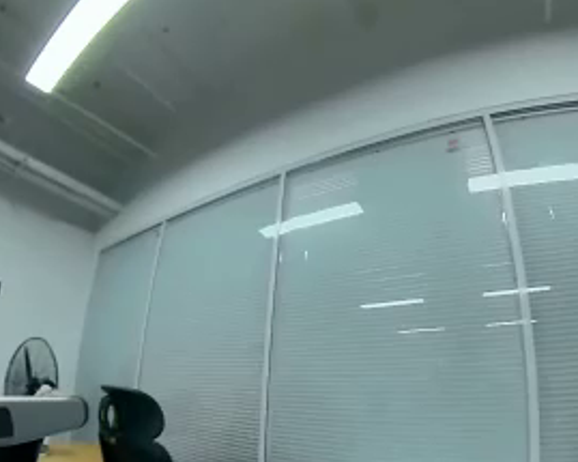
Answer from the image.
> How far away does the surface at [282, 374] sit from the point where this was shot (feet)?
roughly 5.0 feet
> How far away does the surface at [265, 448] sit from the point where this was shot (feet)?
roughly 4.5 feet
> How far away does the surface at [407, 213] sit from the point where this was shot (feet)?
roughly 5.0 feet
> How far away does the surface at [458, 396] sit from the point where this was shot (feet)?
roughly 3.4 feet
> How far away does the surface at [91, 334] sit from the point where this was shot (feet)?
roughly 9.6 feet
